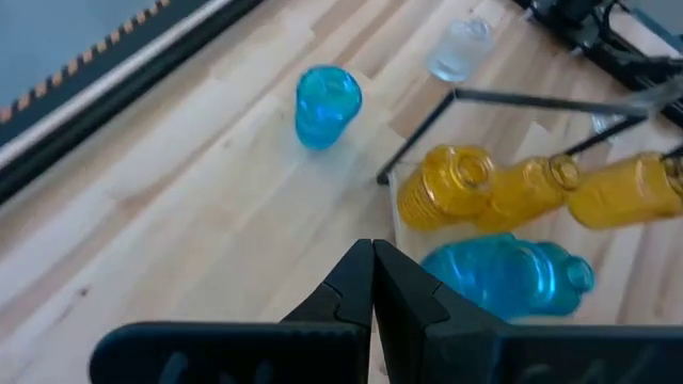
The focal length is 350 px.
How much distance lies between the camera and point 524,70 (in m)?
0.555

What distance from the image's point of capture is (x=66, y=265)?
1.047 feet

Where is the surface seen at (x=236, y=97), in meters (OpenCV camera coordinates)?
(-0.129, -0.117, 0.415)

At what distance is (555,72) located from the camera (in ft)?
1.879

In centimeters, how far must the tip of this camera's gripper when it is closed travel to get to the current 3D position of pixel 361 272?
3.1

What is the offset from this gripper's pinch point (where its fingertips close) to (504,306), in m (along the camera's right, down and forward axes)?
(0.105, 0.061, 0.138)

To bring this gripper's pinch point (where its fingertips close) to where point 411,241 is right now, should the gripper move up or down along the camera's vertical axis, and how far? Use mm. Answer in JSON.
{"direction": "down", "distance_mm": 30}

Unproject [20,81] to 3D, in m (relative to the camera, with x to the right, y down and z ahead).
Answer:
(-1.125, -0.394, 1.194)

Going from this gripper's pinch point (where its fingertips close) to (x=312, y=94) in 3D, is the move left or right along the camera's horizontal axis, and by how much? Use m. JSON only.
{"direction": "left", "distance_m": 0.042}

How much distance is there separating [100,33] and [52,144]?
51.75 inches

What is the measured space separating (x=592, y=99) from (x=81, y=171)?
733 mm

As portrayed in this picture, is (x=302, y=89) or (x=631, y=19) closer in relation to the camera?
(x=302, y=89)

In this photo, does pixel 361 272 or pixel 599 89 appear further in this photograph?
pixel 599 89

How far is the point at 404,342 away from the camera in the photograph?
0.070 meters

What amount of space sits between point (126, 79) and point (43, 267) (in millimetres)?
206

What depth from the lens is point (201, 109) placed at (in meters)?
0.399

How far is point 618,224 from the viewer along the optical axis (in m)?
0.323

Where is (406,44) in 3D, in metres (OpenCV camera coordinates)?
(0.092, -0.223, 0.510)

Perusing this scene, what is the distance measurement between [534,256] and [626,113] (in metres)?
0.178

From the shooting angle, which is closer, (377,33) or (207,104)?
(207,104)

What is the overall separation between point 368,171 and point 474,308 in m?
0.368

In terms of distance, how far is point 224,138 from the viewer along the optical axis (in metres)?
0.395

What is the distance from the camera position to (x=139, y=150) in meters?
0.367

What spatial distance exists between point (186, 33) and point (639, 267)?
26.86 inches

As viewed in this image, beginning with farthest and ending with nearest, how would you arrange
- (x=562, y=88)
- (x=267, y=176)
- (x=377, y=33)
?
(x=562, y=88) > (x=377, y=33) > (x=267, y=176)

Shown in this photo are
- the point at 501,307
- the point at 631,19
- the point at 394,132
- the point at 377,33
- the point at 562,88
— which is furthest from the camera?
the point at 631,19

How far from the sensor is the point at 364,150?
17.16 inches
